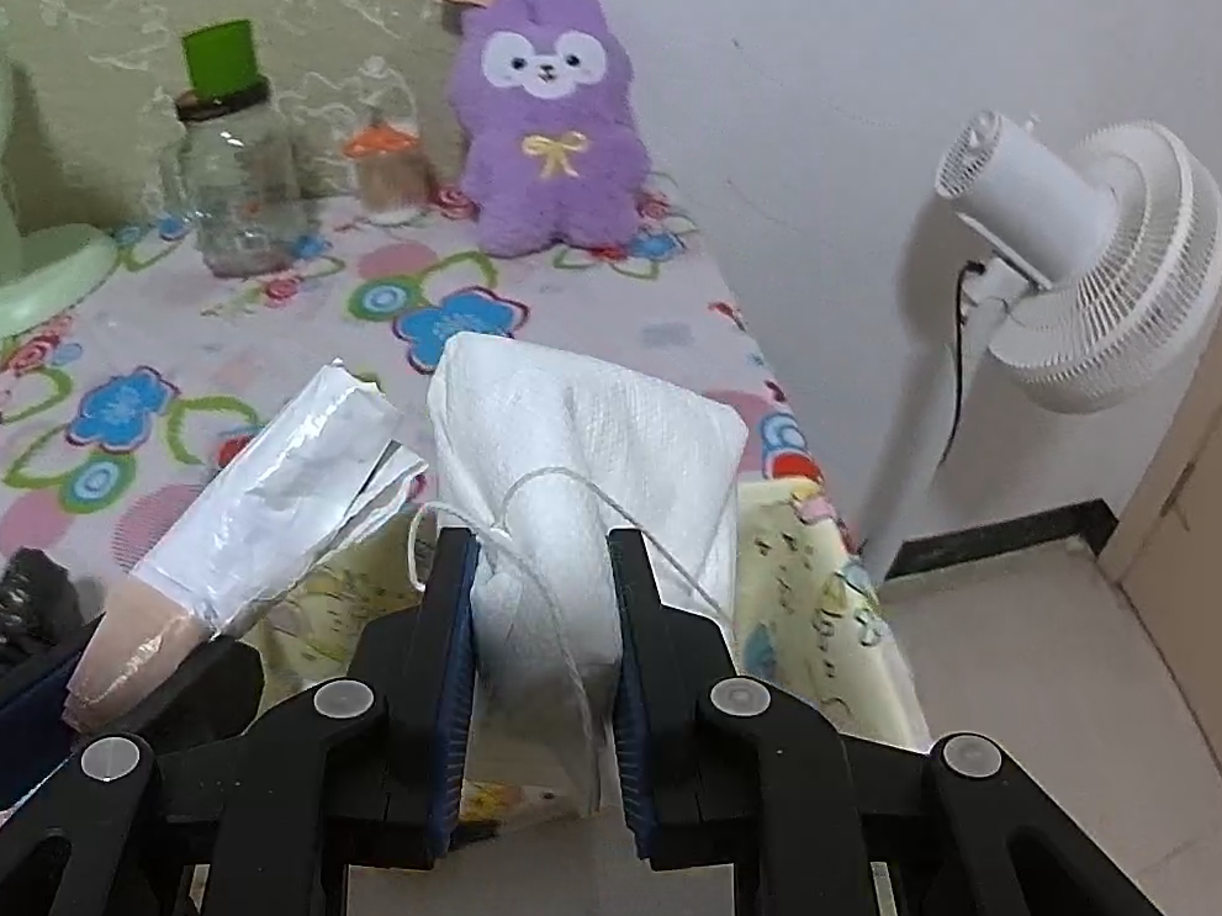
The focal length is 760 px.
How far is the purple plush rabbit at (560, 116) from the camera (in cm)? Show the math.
True size ≈ 12.2 cm
Opposite edges: (464, 128), (629, 108)
Size in pixels = √((629 − 464)² + (128 − 108)²) = 166 px
Depth = focal length × true size / size in pixels = 760 × 12.2 / 166 = 55.9 cm
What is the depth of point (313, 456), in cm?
13.1
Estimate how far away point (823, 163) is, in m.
0.679
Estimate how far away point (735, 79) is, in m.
0.626
